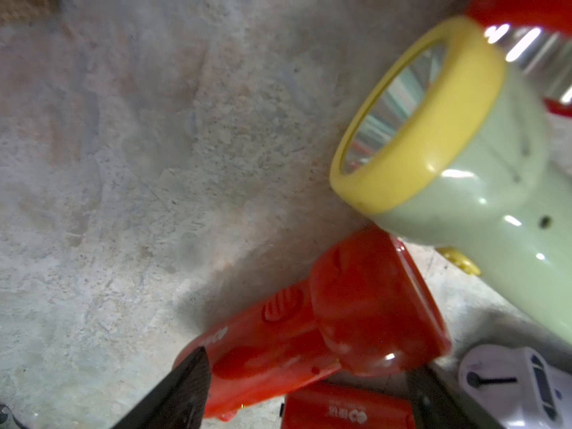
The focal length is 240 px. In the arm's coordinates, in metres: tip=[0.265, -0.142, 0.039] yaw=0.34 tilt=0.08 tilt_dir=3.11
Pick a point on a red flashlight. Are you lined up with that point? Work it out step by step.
Red flashlight: pixel (322, 326)
Going straight down, the gripper lands at: (305, 354)
Gap right in the image ≈ 0.007 m
Gap up in the image ≈ 0.017 m
Image right, in the arm's axes = (cos(yaw), sin(yaw)) = (cos(0.34), sin(0.34)) = (0.943, 0.333)
Image up, in the arm's axes = (-sin(yaw), cos(yaw)) = (-0.333, 0.943)
Move = gap right * image right + gap up * image up = 0.007 * (0.943, 0.333) + 0.017 * (-0.333, 0.943) = (0.001, 0.018) m
Target = tip + move = (0.265, -0.142) + (0.001, 0.018) = (0.266, -0.124) m
Length of the move = sqrt(0.001^2 + 0.018^2) = 0.018 m
Lined up (within 0.02 m)? 0.018 < 0.02, so yes
